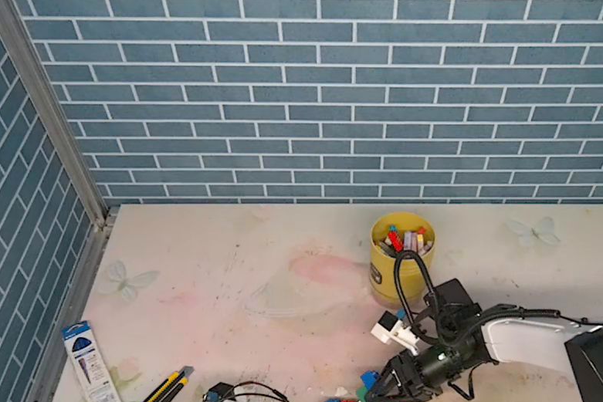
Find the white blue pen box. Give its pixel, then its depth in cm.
(96, 380), 95.9 cm
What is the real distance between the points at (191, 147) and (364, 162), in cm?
35.2
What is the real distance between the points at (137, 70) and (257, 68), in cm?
21.7
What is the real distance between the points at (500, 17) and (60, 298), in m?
0.970
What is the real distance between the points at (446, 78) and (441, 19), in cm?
10.9
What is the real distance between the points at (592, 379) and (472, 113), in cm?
66.0
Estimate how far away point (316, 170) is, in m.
1.189
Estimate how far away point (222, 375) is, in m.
0.983
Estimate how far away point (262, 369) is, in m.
0.991
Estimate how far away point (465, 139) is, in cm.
112.8
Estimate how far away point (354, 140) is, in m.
1.132
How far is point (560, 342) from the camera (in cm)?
60.8
